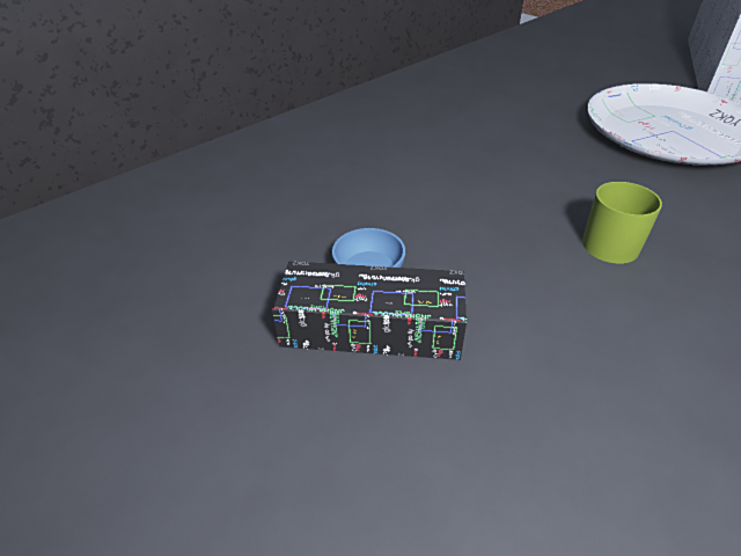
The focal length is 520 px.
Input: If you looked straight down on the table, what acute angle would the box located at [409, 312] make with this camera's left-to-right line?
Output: 6°.
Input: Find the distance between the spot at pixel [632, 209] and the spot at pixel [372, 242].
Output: 20.0 centimeters.
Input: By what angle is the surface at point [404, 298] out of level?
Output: 0°.
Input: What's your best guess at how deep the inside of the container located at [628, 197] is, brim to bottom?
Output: 3.9 centimeters.
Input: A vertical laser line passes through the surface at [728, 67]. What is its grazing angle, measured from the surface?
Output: 0°.
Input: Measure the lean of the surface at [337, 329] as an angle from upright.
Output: 0°.
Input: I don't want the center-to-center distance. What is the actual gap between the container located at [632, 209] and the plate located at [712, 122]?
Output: 10.9 centimeters.
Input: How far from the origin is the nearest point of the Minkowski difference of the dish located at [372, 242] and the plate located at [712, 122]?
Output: 25.8 centimeters.
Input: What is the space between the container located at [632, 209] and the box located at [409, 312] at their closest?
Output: 12.0 centimeters.
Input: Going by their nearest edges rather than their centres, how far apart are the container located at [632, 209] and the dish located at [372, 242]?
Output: 14.1 centimeters.
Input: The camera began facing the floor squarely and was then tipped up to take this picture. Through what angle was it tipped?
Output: 48°.
